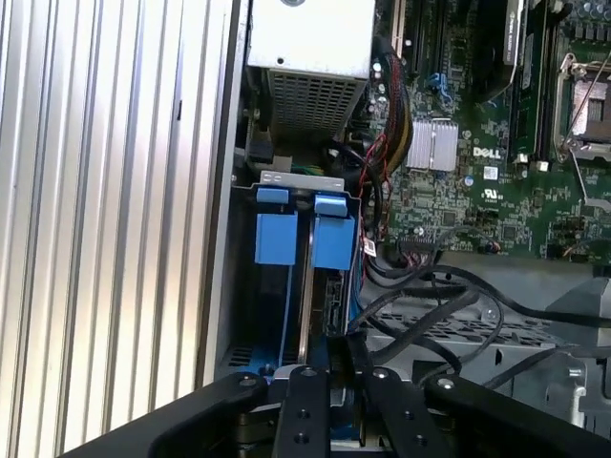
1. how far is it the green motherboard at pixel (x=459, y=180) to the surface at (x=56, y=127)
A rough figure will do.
~36 centimetres.
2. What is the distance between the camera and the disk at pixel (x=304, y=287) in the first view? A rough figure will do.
~20 centimetres.
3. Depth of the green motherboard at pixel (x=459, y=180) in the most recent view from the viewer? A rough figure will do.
~34 centimetres.
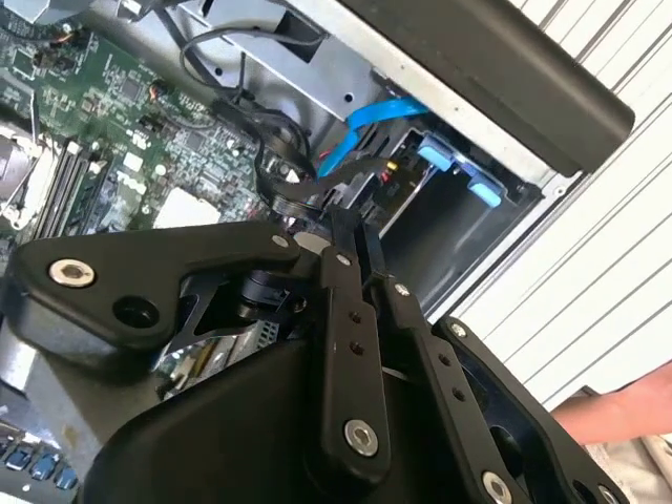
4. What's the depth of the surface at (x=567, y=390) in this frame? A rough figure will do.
~45 centimetres.
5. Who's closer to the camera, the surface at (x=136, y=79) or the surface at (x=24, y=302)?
The surface at (x=24, y=302).
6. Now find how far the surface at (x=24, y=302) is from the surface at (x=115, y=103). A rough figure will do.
~32 centimetres.
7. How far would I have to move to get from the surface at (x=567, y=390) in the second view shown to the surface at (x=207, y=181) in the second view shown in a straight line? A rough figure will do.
~43 centimetres.
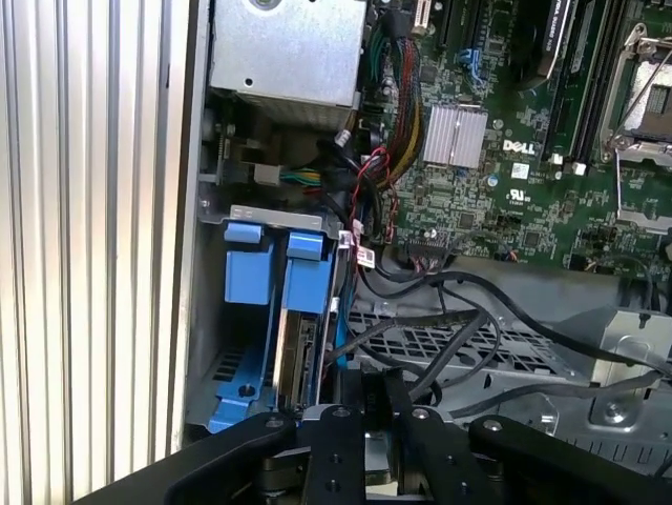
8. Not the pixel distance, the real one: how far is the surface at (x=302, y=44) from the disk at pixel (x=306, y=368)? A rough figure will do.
~16 centimetres.
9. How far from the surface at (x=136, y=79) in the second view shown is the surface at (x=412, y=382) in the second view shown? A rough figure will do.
~33 centimetres.
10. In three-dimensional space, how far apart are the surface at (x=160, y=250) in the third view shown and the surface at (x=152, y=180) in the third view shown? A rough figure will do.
~6 centimetres.
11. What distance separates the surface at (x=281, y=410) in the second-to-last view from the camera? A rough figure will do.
~7 centimetres.
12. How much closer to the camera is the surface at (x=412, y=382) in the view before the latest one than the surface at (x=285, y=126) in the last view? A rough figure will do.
22 centimetres.
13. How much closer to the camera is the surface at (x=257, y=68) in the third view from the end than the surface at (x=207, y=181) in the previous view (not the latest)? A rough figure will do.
16 centimetres.
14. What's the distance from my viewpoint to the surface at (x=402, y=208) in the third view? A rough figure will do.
~34 centimetres.
